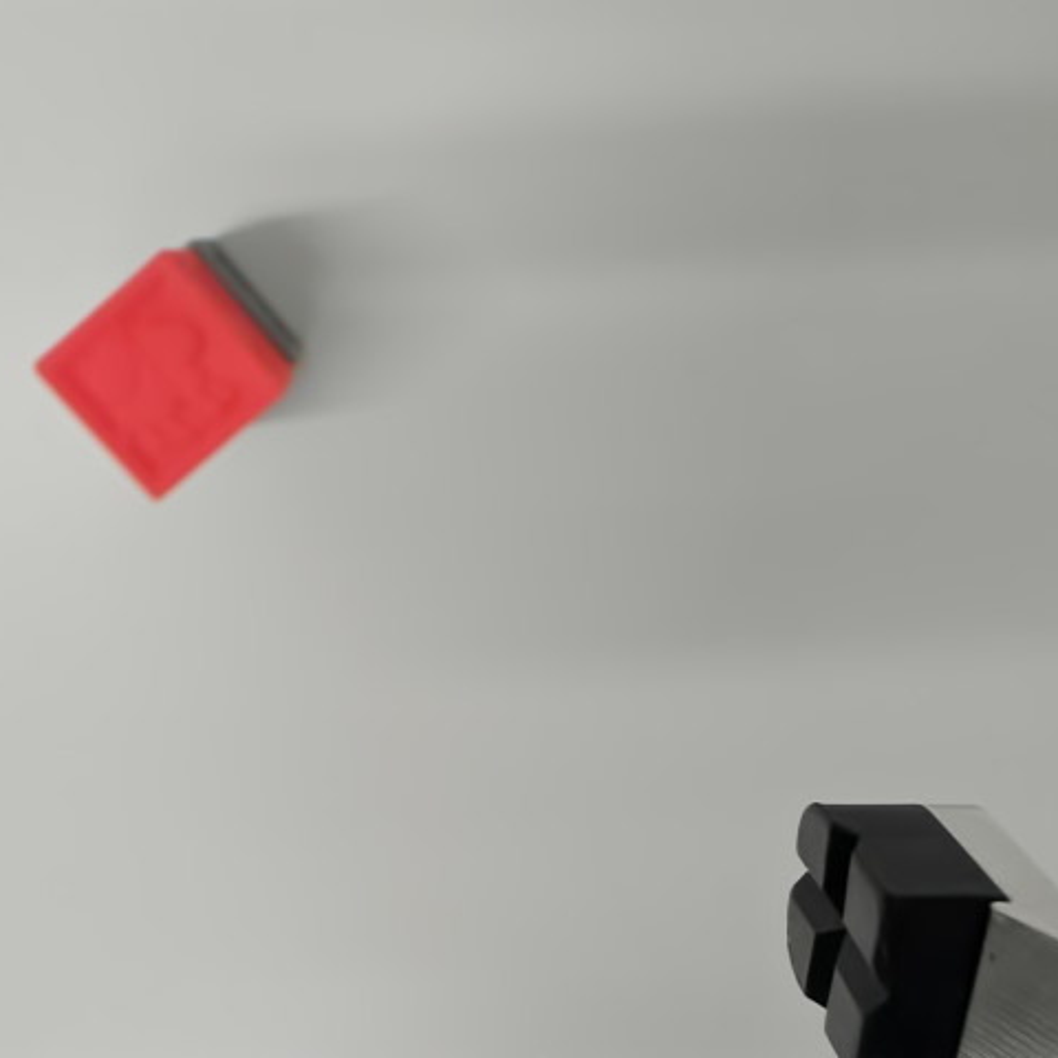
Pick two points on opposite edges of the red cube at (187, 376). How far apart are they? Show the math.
Physical size ≈ 5.4 cm
Edge pixels: (115, 295), (237, 431)
Size in pixels = √((237 − 115)² + (431 − 295)²) = 183 px
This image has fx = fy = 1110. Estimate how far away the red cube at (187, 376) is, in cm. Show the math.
Distance from the camera = focal length × physical size / size in pixels = 1110 × 5.4 / 183 = 32.8 cm
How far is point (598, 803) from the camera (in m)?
0.482
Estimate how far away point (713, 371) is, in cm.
43.7
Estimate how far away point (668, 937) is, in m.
0.497
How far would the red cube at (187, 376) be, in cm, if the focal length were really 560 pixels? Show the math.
Distance from the camera = focal length × physical size / size in pixels = 560 × 5.4 / 183 = 16.5 cm
